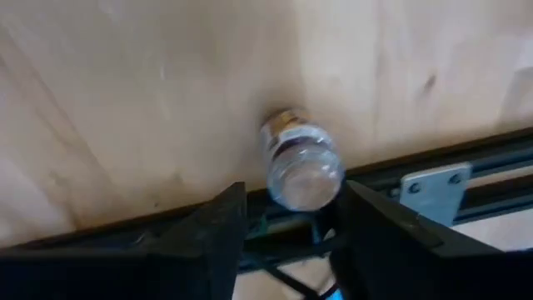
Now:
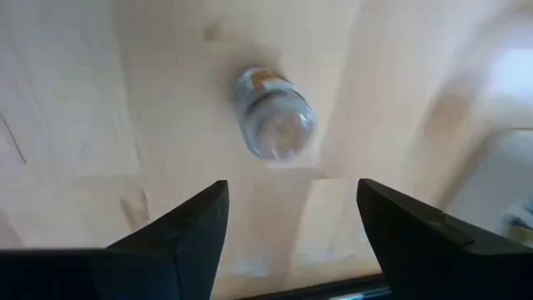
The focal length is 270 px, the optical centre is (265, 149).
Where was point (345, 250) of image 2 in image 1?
[394, 52]
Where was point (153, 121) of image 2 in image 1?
out of view
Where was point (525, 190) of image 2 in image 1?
out of view
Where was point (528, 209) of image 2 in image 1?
out of view
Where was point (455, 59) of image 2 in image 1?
out of view
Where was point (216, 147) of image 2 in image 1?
out of view
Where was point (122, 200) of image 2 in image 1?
out of view
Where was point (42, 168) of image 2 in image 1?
out of view
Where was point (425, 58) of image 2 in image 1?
out of view
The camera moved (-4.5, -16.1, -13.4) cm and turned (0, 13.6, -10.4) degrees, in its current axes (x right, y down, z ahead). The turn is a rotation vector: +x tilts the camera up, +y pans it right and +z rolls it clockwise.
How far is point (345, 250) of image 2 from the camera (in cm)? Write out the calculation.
Same point in image 1: (394, 52)
Lens distortion: small
Without the rotation = (394, 52) rotated by (0, -13.6, 10.4) degrees = (336, 77)
Disparity in y = 77 − 250 = -173 px
Pixels from centre = 77 − 149 = -72 px
Depth = (focal length × move down − pixels from centre × move ahead) / disparity = (270 × (-16.1) − (-72) × (-13.4)) / (-173) = (-4347 − 964.8) / (-173) = -5311.8 / (-173) = 30.7 cm
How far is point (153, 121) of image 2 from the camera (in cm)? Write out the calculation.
Same point in image 1: out of view, so can't triangulate
Depth by eye ≈ 17.1 cm
